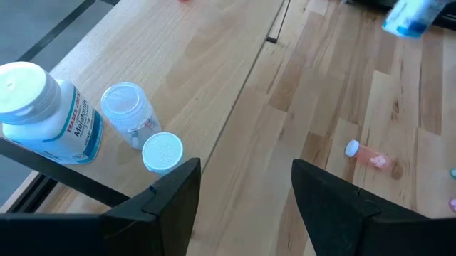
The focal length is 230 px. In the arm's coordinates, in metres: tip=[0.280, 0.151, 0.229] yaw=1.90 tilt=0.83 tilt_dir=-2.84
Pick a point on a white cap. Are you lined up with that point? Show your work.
White cap: pixel (164, 148)
Spot straight below the gripper: (231, 224)
Gap right in the image ~ -0.052 m
Gap up in the image ~ 0.025 m
Image right, in the arm's axes = (cos(yaw), sin(yaw)) = (cos(1.90), sin(1.90)) = (-0.323, 0.946)
Image up, in the arm's axes = (-sin(yaw), cos(yaw)) = (-0.946, -0.323)
Move = gap right * image right + gap up * image up = -0.052 * (-0.323, 0.946) + 0.025 * (-0.946, -0.323) = (-0.007, -0.057) m
Goal = tip + move = (0.280, 0.151) + (-0.007, -0.057) = (0.273, 0.094) m
Length of the move = sqrt((-0.007)**2 + (-0.057)**2) = 0.057 m
Lined up (within 0.02 m)? 0.057 >= 0.02, so no
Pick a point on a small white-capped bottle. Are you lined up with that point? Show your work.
Small white-capped bottle: pixel (50, 118)
Spot straight below the gripper: (231, 224)
Gap right in the image ~ -0.128 m
Gap up in the image ~ 0.043 m
Image right, in the arm's axes = (cos(yaw), sin(yaw)) = (cos(1.90), sin(1.90)) = (-0.323, 0.946)
Image up, in the arm's axes = (-sin(yaw), cos(yaw)) = (-0.946, -0.323)
Move = gap right * image right + gap up * image up = -0.128 * (-0.323, 0.946) + 0.043 * (-0.946, -0.323) = (0.001, -0.135) m
Goal = tip + move = (0.280, 0.151) + (0.001, -0.135) = (0.281, 0.016) m
Length of the move = sqrt(0.001**2 + (-0.135)**2) = 0.135 m
Lined up (within 0.02 m)? 0.135 >= 0.02, so no
